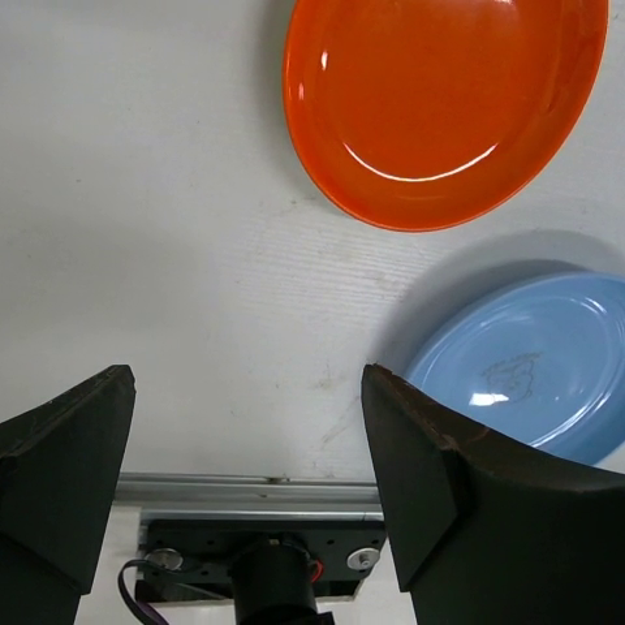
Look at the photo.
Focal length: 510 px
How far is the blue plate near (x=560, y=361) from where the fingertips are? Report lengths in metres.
approximately 0.293 m
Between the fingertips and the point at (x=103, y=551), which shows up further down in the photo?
the point at (x=103, y=551)
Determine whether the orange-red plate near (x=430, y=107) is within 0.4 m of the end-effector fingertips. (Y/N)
Y
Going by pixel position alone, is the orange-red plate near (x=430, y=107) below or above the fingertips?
above
